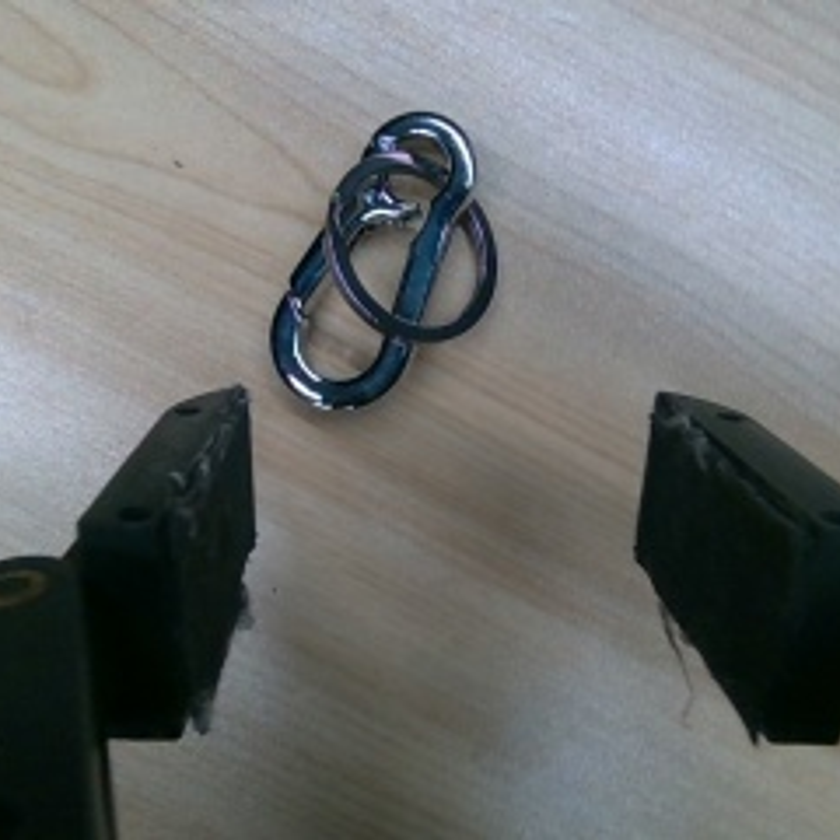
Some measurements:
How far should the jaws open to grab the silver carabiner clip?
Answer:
Just about 1.1 in.
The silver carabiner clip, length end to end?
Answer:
Maybe 1.9 in.
